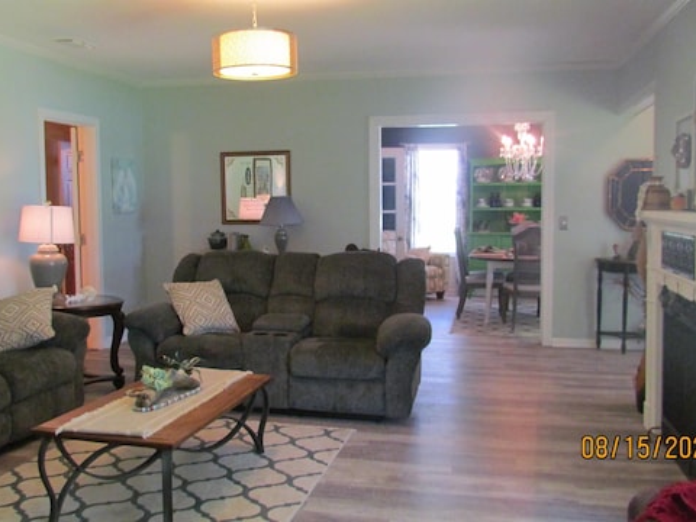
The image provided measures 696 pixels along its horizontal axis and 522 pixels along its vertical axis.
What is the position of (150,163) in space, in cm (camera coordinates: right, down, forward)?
(-193, -96, 714)

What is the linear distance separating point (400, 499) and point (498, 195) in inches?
296

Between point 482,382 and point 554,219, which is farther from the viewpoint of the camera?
point 554,219

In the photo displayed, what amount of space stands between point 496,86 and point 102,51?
336 cm

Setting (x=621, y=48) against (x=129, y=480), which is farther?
(x=621, y=48)

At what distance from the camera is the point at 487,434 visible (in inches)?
166

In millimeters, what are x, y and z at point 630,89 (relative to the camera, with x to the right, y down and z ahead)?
(2263, -1381, 6049)

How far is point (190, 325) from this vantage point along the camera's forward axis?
15.7 feet

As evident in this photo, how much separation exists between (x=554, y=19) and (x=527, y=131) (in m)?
5.37

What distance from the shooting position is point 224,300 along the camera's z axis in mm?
5019

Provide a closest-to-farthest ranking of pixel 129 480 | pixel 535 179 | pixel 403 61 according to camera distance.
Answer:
pixel 129 480, pixel 403 61, pixel 535 179

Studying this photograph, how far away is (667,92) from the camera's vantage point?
16.0ft

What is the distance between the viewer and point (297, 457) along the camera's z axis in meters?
3.82

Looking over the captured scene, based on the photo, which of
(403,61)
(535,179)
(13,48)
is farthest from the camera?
(535,179)

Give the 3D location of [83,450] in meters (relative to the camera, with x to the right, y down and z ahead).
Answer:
(-1.41, 1.01, 3.89)

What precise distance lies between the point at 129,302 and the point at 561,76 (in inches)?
175

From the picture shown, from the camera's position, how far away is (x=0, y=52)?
16.8ft

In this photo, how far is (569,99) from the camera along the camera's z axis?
258 inches

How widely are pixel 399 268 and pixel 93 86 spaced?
3207 mm

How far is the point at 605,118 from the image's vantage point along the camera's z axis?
653 cm

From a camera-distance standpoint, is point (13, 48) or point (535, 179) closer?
point (13, 48)

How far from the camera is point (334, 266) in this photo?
17.0ft

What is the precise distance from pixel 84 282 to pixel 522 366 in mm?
3808
